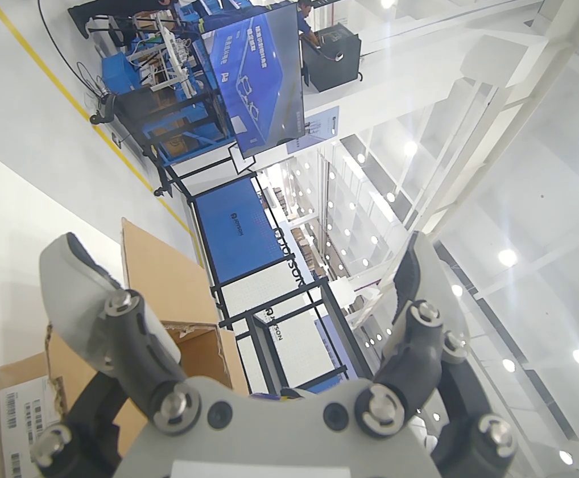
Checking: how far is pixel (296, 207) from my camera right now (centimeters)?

689 centimeters.

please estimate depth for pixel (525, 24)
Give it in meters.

3.75 meters.

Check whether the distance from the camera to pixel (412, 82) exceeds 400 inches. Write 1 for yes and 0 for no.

0

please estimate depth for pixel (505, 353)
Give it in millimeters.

6951 millimeters.

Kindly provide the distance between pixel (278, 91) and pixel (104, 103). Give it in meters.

1.59 meters.

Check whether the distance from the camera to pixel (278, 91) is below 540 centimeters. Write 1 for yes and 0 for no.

1

